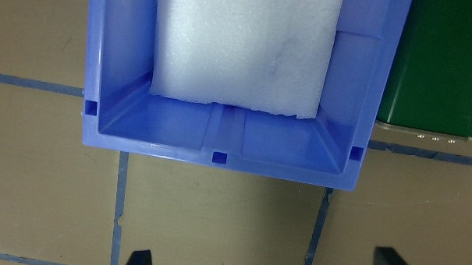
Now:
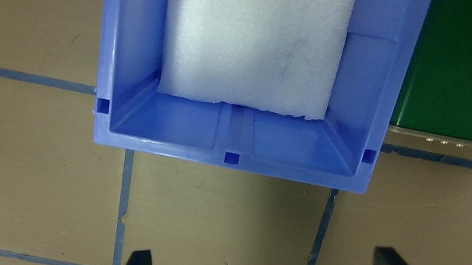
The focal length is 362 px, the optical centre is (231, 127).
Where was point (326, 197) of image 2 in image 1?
[321, 196]
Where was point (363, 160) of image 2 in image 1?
[351, 158]
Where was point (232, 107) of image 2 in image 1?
[224, 107]
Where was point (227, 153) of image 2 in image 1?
[215, 153]
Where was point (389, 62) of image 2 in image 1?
[374, 59]
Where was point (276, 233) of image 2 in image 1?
[272, 233]
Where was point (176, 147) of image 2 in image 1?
[165, 148]
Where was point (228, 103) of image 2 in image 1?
[219, 103]
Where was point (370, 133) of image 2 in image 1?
[356, 130]
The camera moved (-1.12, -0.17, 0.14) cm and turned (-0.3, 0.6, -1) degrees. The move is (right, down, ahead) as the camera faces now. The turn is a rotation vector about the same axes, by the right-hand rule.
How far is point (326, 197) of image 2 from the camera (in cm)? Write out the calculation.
In image 1: (321, 196)
Lens distortion: small
Without the rotation = (321, 196) rotated by (0.3, -0.6, 1) degrees = (316, 195)
Shift in x = 316 − 326 = -10 px
Pixels from centre = 316 − 231 = 85 px
Depth = (focal length × move right − pixels from centre × move ahead) / shift = (362 × (-1.12) − 85 × 0.14) / (-10) = (-405.44 − 11.9) / (-10) = -417.34 / (-10) = 41.7 cm
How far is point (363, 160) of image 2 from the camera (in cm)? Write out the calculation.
In image 1: (351, 158)
Lens distortion: small
Without the rotation = (351, 158) rotated by (0.3, -0.6, 1) degrees = (346, 158)
Shift in x = 346 − 363 = -17 px
Pixels from centre = 346 − 231 = 115 px
Depth = (focal length × move right − pixels from centre × move ahead) / shift = (362 × (-1.12) − 115 × 0.14) / (-17) = (-405.44 − 16.1) / (-17) = -421.54 / (-17) = 24.8 cm
